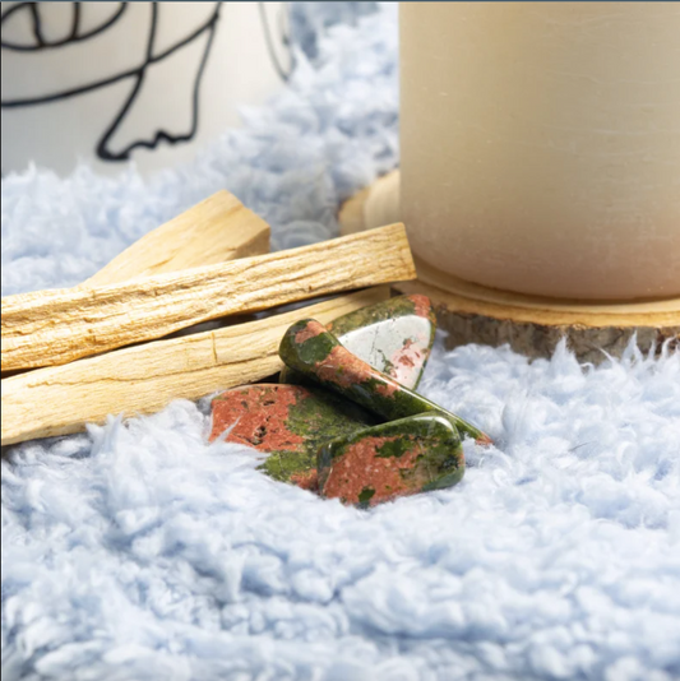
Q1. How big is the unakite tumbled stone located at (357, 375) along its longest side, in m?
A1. 0.034

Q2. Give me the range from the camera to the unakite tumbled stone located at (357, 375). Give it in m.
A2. 0.197

